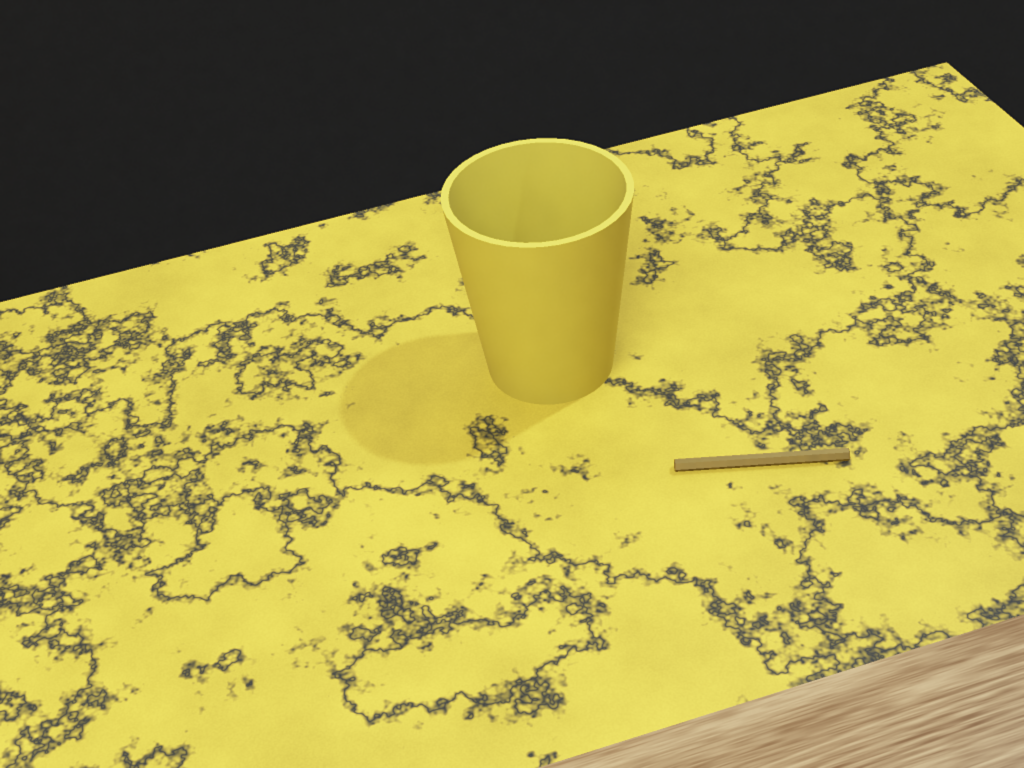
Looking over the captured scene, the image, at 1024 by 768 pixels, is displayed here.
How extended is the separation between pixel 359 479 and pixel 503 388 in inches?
2.91

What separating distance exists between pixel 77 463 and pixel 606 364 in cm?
22.1

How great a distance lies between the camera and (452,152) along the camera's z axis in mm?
2533

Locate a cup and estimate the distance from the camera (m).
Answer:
(549,285), 0.589 m

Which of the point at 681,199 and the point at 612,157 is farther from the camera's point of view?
the point at 681,199

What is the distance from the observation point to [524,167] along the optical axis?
2.082 feet

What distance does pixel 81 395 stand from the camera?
668 mm

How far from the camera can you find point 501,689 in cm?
53.1

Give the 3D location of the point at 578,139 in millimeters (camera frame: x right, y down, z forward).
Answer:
(108, -399, 2533)

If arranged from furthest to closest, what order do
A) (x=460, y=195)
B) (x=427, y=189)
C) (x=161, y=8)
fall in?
(x=161, y=8) > (x=427, y=189) > (x=460, y=195)

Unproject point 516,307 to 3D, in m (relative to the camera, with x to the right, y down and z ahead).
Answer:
(0.002, -0.030, 0.600)

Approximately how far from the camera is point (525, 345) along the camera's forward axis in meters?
0.61

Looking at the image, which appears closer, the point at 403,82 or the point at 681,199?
the point at 681,199

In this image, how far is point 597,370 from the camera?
0.64 m

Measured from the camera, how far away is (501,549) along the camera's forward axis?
0.58 m

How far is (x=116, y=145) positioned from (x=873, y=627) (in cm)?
229.2

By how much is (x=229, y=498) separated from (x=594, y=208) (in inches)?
7.39

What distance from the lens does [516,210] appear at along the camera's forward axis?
64.4 centimetres
